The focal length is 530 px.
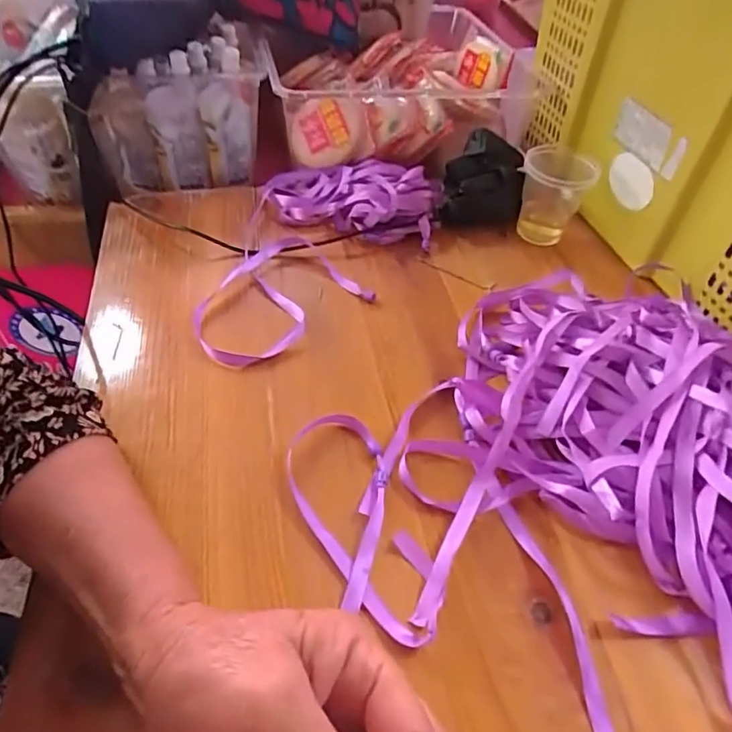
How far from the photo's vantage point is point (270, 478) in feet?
1.104

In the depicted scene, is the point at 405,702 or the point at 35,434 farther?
the point at 35,434

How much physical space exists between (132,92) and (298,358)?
1.163 ft

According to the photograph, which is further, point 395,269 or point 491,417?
point 395,269

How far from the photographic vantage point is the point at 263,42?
58.0cm

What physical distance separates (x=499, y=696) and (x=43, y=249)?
59.1cm

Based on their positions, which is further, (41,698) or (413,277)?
(413,277)

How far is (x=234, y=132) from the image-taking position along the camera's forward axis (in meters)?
0.617

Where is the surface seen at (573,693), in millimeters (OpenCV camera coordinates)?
(105, 165, 267)

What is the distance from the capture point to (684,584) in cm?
29.1

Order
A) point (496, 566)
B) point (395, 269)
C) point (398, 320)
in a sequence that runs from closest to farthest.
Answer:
point (496, 566), point (398, 320), point (395, 269)

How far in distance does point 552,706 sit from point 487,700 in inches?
1.32

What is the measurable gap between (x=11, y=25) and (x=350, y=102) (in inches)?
16.07

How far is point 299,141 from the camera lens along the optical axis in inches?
23.82

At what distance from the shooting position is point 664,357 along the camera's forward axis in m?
0.367

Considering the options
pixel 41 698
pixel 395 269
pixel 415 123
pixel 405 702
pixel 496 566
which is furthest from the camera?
pixel 415 123

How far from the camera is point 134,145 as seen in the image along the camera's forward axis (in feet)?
1.878

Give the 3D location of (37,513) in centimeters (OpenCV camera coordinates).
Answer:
(-16.0, 7.1, 25.7)

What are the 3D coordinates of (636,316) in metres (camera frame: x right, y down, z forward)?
(0.204, -0.038, 0.400)

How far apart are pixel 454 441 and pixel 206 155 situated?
44.6cm

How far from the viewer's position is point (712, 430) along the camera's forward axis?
1.068ft

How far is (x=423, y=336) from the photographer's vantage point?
43.3 cm

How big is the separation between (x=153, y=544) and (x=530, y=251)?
436 millimetres
